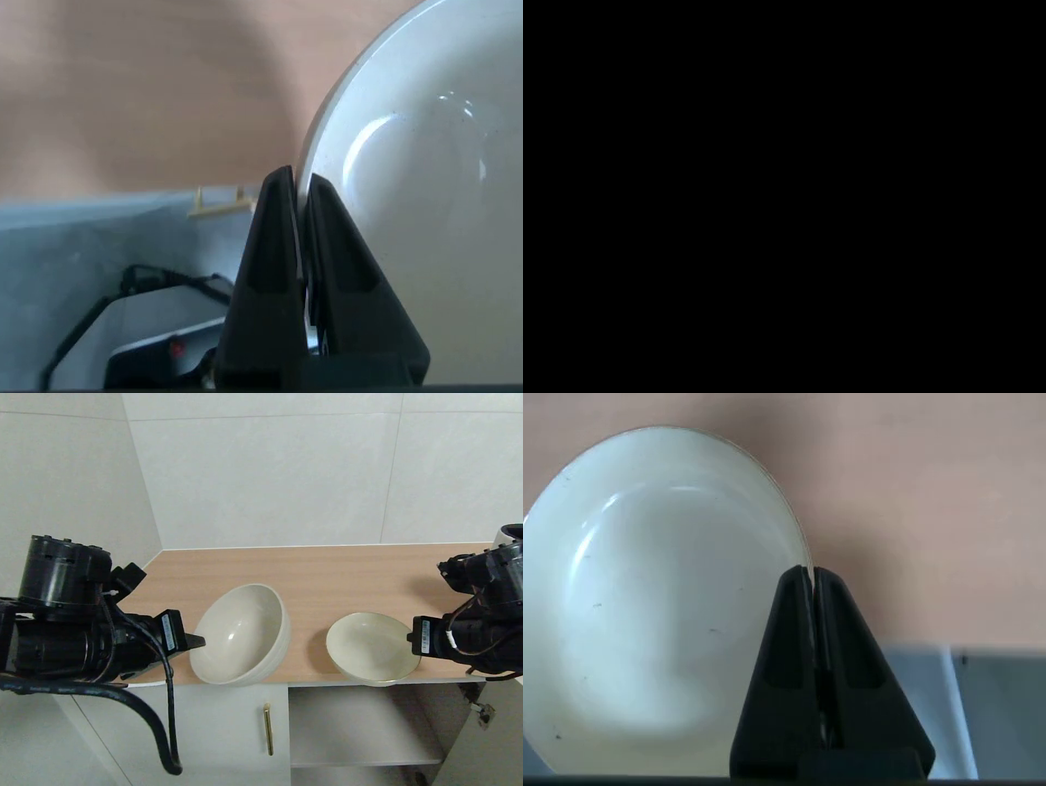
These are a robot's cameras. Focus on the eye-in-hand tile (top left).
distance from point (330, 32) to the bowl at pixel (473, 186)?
Going straight from point (330, 32) to the bowl at pixel (473, 186) covers 147 millimeters.
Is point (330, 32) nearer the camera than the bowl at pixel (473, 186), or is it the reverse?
Of point (330, 32) and the bowl at pixel (473, 186), the shallower in depth is the bowl at pixel (473, 186).
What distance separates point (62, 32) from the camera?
The picture puts point (62, 32) at a depth of 161 millimeters.
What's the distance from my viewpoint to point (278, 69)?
Along the camera's viewing axis, point (278, 69) is 226 millimeters out.
